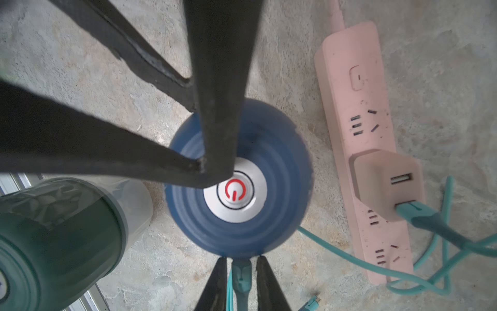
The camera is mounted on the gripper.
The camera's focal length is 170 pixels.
Projected onto the approach axis, the distance from the fingertips to the pink power strip at pixel (347,58) comes to 0.109 meters.
The lateral offset of the pink power strip at pixel (347,58) from the gripper fingertips is 0.090 meters to the right.
